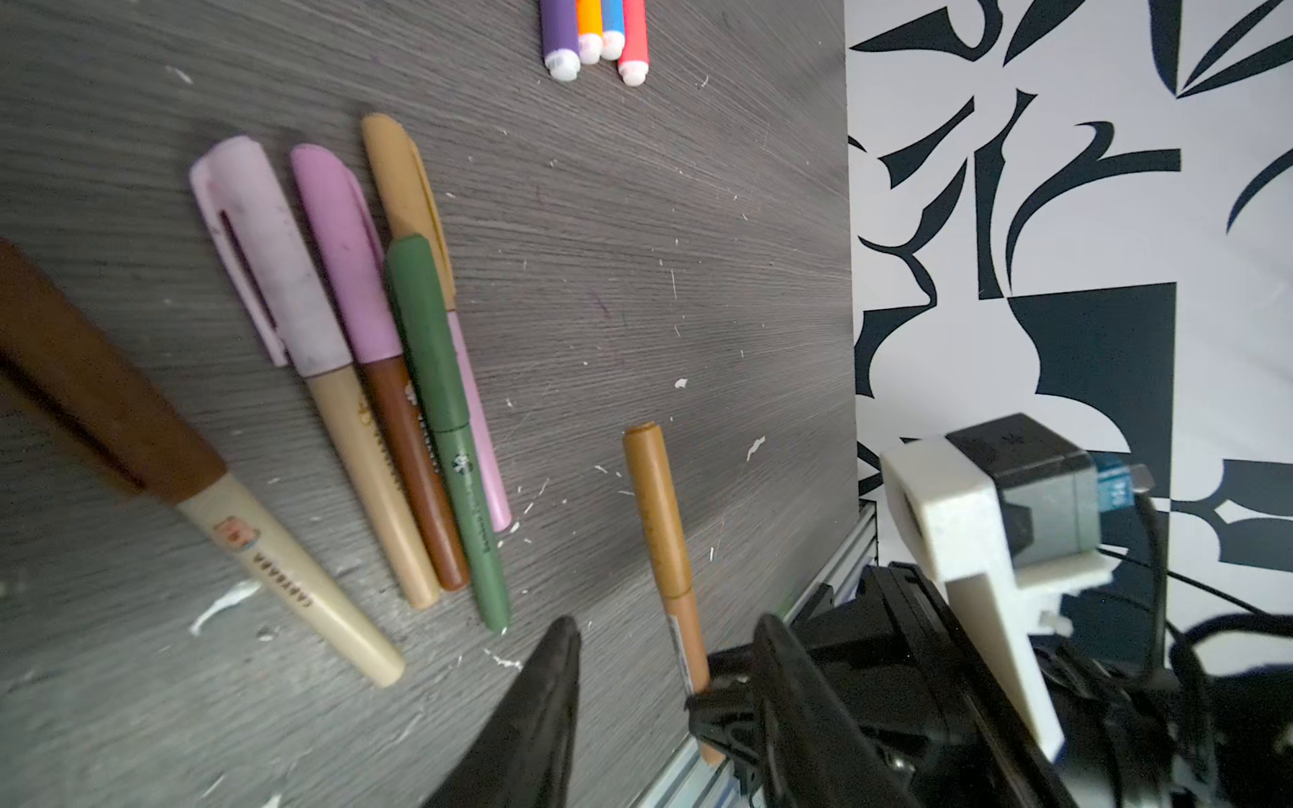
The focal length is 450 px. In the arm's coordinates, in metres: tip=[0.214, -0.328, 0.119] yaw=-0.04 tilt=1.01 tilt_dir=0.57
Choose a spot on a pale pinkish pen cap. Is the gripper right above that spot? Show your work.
Pale pinkish pen cap: at (329, 189)
Going straight down, the gripper lands at: (428, 555)
Offset right in the image: about -0.033 m
Offset up in the image: about 0.105 m
Image right, in the arm's axes = (cos(yaw), sin(yaw)) = (cos(-0.04), sin(-0.04)) = (0.999, -0.040)
Image up, in the arm's axes = (-sin(yaw), cos(yaw)) = (0.040, 0.999)
Move = offset right * image right + offset up * image up = -0.033 * (0.999, -0.040) + 0.105 * (0.040, 0.999) = (-0.029, 0.106) m
Target = tip + move = (0.214, -0.328) + (-0.029, 0.106) = (0.185, -0.222) m
Length of the move = sqrt((-0.029)^2 + 0.106^2) = 0.110 m
Lined up (within 0.02 m)? 0.110 >= 0.02, so no
